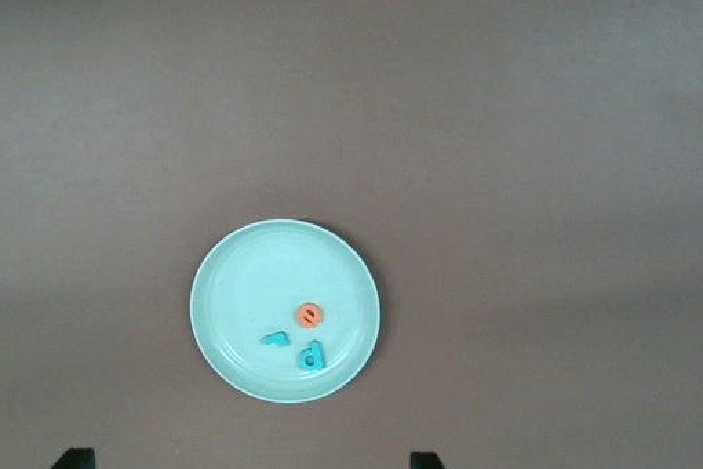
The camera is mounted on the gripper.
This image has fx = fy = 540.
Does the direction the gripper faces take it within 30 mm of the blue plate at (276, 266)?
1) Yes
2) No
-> 1)
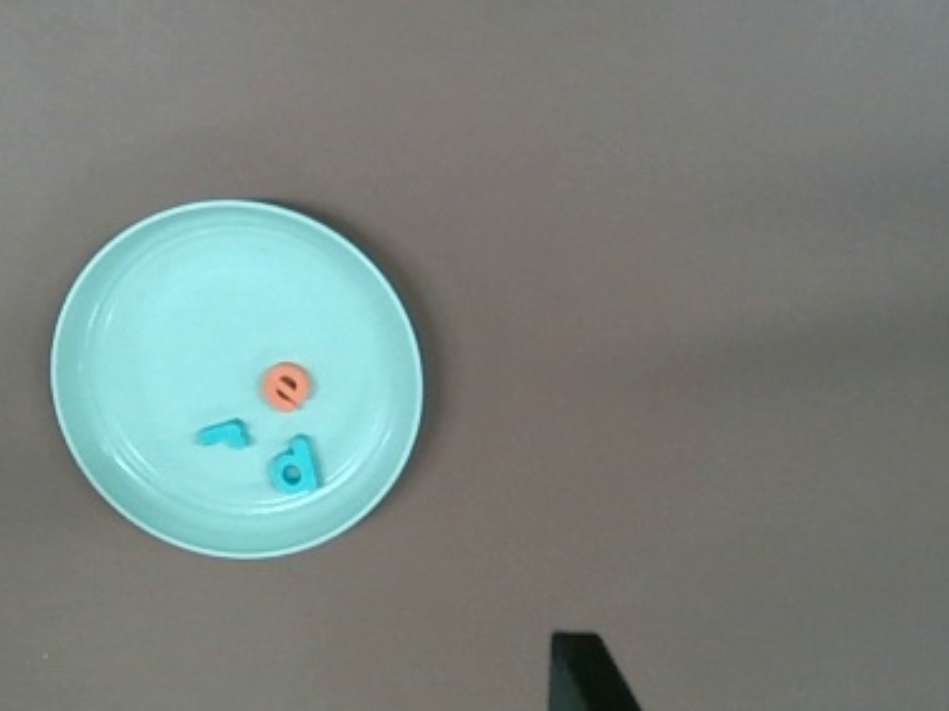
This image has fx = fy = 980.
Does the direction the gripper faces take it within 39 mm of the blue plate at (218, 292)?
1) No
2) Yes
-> 1)
